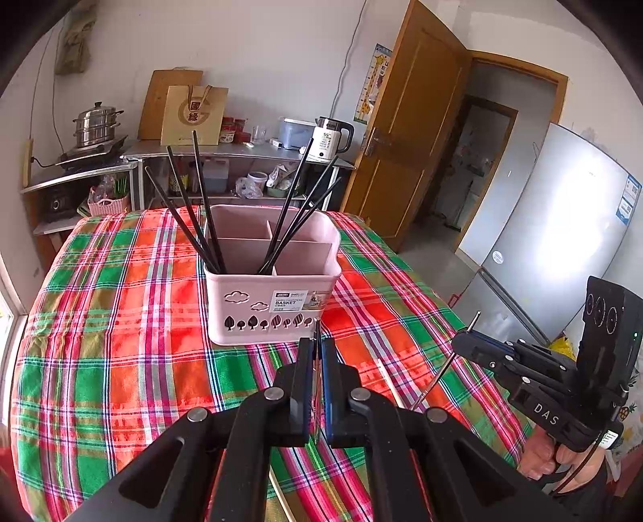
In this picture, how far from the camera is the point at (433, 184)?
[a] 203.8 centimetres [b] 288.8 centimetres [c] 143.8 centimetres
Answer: [b] 288.8 centimetres
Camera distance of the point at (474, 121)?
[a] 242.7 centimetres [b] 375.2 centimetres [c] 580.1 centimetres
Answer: [a] 242.7 centimetres
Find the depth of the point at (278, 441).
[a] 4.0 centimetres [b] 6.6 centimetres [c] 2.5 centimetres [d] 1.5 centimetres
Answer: [b] 6.6 centimetres
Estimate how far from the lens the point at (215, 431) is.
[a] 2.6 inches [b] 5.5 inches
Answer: [a] 2.6 inches
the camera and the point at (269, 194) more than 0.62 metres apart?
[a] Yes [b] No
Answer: [a] Yes
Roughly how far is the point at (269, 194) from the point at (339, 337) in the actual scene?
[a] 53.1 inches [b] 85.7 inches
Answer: [a] 53.1 inches
